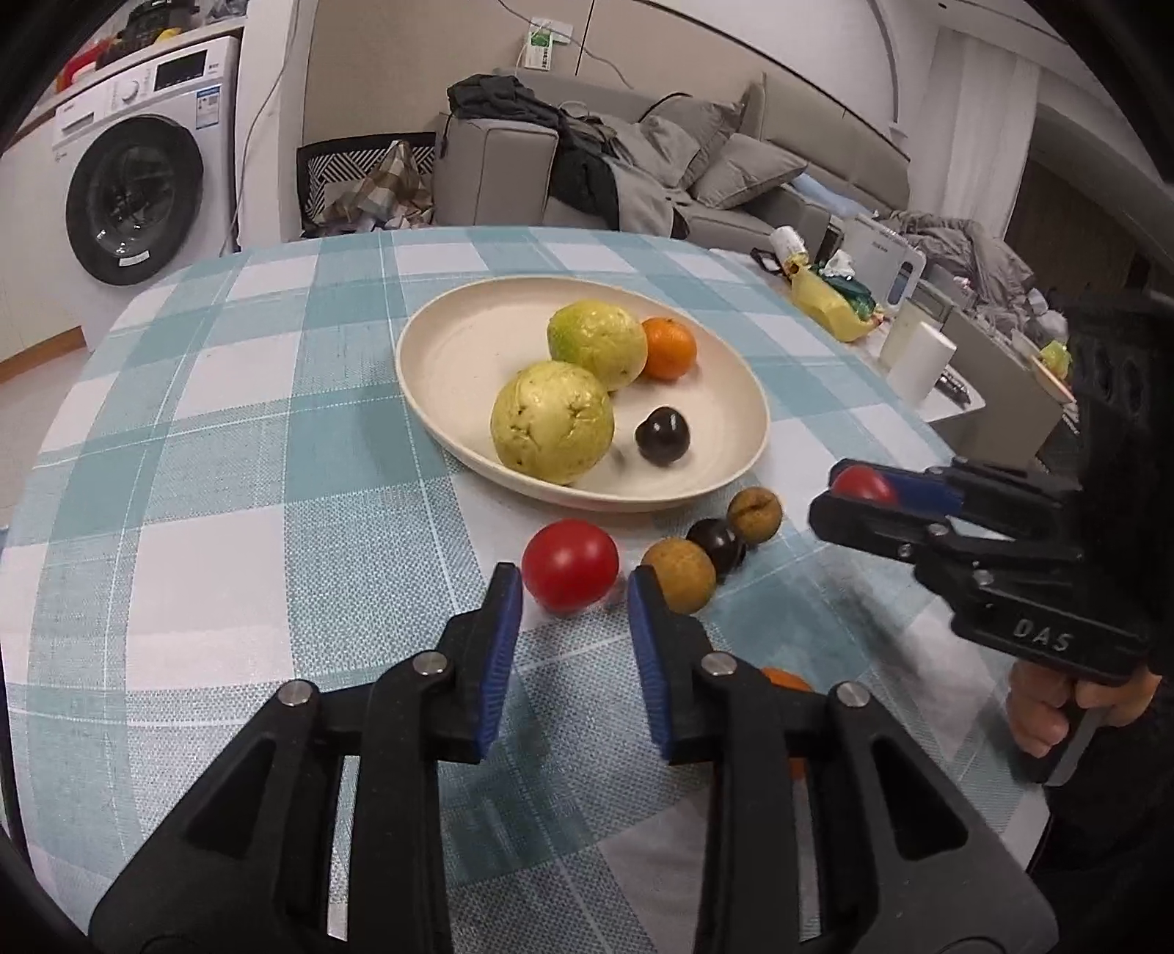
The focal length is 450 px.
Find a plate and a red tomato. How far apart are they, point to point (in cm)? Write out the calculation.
Plate: at (456, 344), depth: about 24.6 cm
Red tomato: at (571, 563), depth: about 13.5 cm
Difference across the image: about 11.7 cm
Depth difference = 24.6 - 13.5 = 11.1 cm
Distance = sqrt(difference across the image^2 + depth difference^2) = sqrt(11.7^2 + 11.1^2) = 16.1 cm
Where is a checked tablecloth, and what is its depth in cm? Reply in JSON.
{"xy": [219, 456], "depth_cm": 16.4}
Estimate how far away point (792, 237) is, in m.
0.759
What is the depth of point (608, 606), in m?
0.158
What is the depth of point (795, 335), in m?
0.391
